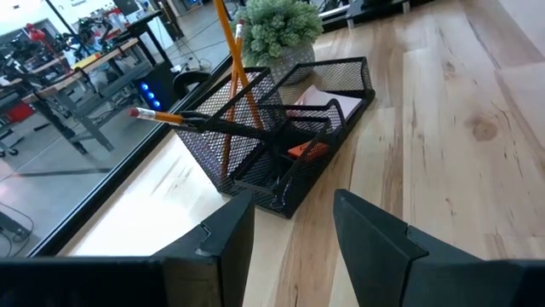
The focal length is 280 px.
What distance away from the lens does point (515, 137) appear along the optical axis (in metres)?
0.225

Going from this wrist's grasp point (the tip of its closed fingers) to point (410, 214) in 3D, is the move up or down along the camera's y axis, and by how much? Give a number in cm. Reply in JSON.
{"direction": "down", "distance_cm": 2.6}

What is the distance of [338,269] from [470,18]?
441mm

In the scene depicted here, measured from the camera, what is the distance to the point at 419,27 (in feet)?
1.514

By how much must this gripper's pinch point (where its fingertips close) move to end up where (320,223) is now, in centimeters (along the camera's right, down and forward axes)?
(3.0, 3.9, 12.8)

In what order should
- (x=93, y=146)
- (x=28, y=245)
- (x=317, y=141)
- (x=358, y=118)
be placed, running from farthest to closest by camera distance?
(x=93, y=146) > (x=28, y=245) > (x=358, y=118) > (x=317, y=141)

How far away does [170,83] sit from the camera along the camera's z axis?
3.754 meters

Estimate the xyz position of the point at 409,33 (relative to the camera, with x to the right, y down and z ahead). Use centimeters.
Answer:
(22.6, -20.5, 45.9)

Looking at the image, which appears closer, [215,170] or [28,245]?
[215,170]

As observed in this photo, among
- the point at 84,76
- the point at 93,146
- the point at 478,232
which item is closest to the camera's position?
the point at 478,232

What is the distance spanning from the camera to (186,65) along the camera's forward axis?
15.438 ft

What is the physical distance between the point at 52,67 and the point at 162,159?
373.8cm

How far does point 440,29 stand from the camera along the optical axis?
1.395 ft

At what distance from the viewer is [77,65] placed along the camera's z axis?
317.5 cm

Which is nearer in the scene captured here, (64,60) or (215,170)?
(215,170)

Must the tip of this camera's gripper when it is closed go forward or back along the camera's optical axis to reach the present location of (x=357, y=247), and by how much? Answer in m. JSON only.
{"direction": "back", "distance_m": 0.026}

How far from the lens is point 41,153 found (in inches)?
155.08

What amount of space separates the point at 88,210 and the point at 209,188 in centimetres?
20.1

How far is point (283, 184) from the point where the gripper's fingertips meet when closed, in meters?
0.139

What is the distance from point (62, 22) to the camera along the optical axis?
3369 millimetres

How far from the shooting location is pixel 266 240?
0.251 m

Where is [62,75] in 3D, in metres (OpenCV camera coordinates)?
(-2.452, -0.929, 3.157)

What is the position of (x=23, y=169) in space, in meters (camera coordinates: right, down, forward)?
(-3.368, 0.180, 3.661)

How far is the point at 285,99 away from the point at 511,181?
310 millimetres

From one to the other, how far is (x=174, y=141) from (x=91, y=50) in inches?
151.71

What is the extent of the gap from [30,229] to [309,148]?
3.010m
